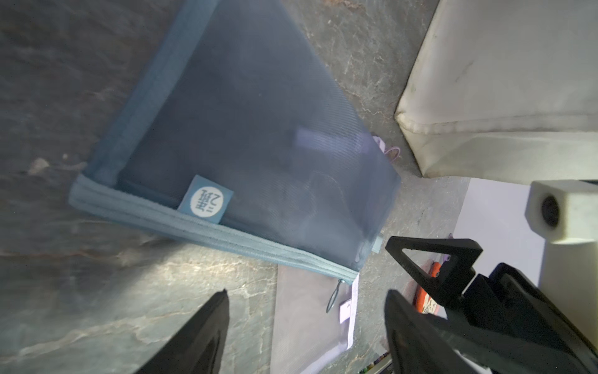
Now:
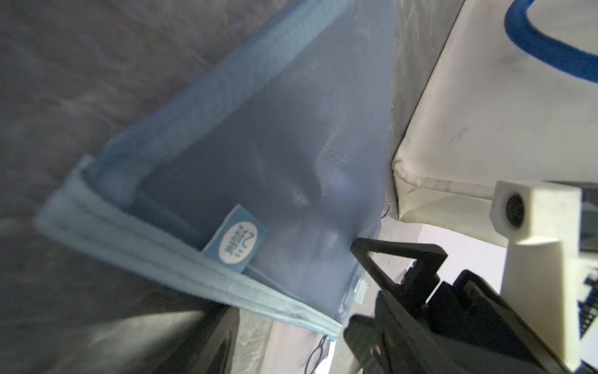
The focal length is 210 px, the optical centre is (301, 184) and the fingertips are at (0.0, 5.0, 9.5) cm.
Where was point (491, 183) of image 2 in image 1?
[498, 115]
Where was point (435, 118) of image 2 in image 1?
[440, 60]
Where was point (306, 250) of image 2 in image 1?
[297, 205]
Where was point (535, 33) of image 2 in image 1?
out of view
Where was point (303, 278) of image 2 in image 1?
[299, 228]
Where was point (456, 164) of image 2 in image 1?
[462, 103]
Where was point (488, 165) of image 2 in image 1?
[495, 98]
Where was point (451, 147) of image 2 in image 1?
[456, 86]
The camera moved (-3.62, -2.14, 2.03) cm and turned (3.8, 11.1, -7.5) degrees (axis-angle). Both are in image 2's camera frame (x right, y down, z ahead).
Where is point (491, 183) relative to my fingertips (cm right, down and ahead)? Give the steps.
Same point in image 1: (498, 115)
Lens distortion: small
Without the rotation = (498, 115) rotated by (-3.8, -11.1, 7.5) degrees = (436, 158)
Parallax in x = 436 − 491 = -55 px
Pixels from centre = 436 − 301 = 135 px
Depth = (focal length × move right − pixels from centre × move ahead) / parallax = (210 × (-3.62) − 135 × 2.03) / (-55) = (-760.2 − 274.05) / (-55) = -1034.25 / (-55) = 18.8 cm
Right of the camera = (x − centre x) × depth / focal length = (491 − 301) × 18.8 / 210 = 17.0 cm
Down from the camera = (y − centre y) × depth / focal length = (183 − 184) × 18.8 / 210 = -0.1 cm
Offset = (right, down, depth) − fingertips = (17.0, -0.1, 18.8) − (0.0, 5.0, 9.5) = (17.0, -5.1, 9.3) cm
Between the fingers? no
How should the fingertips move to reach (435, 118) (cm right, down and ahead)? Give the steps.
Same point in image 1: (440, 60)
Lens distortion: small
Without the rotation = (440, 60) rotated by (-3.8, -11.1, 7.5) degrees = (396, 103)
Parallax in x = 396 − 435 = -39 px
Pixels from centre = 396 − 301 = 95 px
Depth = (focal length × move right − pixels from centre × move ahead) / parallax = (210 × (-3.62) − 95 × 2.03) / (-39) = (-760.2 − 192.85) / (-39) = -953.05 / (-39) = 24.4 cm
Right of the camera ≈ 15.5 cm
Down from the camera ≈ -7.2 cm
Offset = (right, down, depth) − fingertips = (15.5, -7.2, 24.4) − (0.0, 5.0, 9.5) = (15.5, -12.2, 14.9) cm
Between the fingers? no
